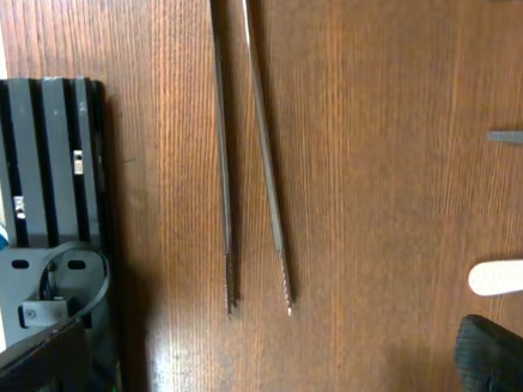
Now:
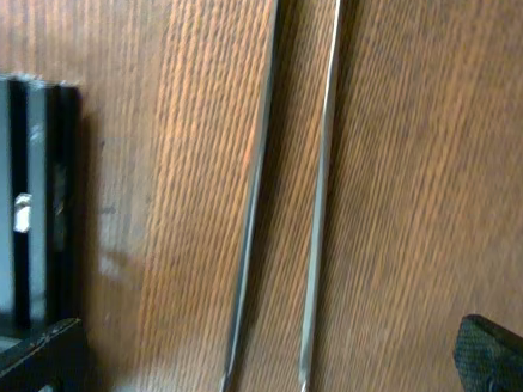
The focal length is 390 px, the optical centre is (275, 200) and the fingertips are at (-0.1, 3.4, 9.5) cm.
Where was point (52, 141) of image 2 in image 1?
[91, 113]
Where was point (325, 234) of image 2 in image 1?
[272, 148]
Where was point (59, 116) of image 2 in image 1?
[93, 98]
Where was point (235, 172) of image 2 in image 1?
[208, 117]
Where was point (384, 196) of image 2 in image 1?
[305, 112]
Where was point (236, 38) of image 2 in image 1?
[193, 33]
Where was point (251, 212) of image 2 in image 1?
[223, 143]
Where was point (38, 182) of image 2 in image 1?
[86, 139]
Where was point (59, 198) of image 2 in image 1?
[98, 153]
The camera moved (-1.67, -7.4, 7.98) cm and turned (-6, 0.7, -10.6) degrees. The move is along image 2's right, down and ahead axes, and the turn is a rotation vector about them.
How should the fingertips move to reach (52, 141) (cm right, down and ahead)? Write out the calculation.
Match in image 1: (91, 113)
Lens distortion: small
Without the rotation = (91, 113) rotated by (6, -0.7, 10.6) degrees = (103, 34)
Shift in y = 34 - 141 = -107 px
Pixels from centre = 34 - 200 = -166 px
Depth = (focal length * move down - pixels from centre * move ahead) / shift = (390 * (-7.4) - (-166) * 7.98) / (-107) = (-2886 - (-1324.68)) / (-107) = -1561.32 / (-107) = 14.6 cm
Right of the camera = (x - centre x) * depth / focal length = (52 - 275) * 14.6 / 390 = -8.3 cm
Down from the camera = (y - centre y) * depth / focal length = (141 - 200) * 14.6 / 390 = -2.2 cm
From the fingertips = (right, down, depth) - fingertips = (-8.3, -2.2, 14.6) - (-0.1, 3.4, 9.5) = (-8.2, -5.6, 5.1) cm
Between the fingers? no
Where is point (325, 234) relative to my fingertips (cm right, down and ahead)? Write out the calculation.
Match in image 1: (272, 148)
Lens distortion: small
Without the rotation = (272, 148) rotated by (6, -0.7, 10.6) degrees = (281, 106)
Shift in y = 106 - 234 = -128 px
Pixels from centre = 106 - 200 = -94 px
Depth = (focal length * move down - pixels from centre * move ahead) / shift = (390 * (-7.4) - (-94) * 7.98) / (-128) = (-2886 - (-750.12)) / (-128) = -2135.88 / (-128) = 16.7 cm
Right of the camera = (x - centre x) * depth / focal length = (325 - 275) * 16.7 / 390 = 2.1 cm
Down from the camera = (y - centre y) * depth / focal length = (234 - 200) * 16.7 / 390 = 1.5 cm
From the fingertips = (right, down, depth) - fingertips = (2.1, 1.5, 16.7) - (-0.1, 3.4, 9.5) = (2.2, -1.9, 7.2) cm
Between the fingers? no
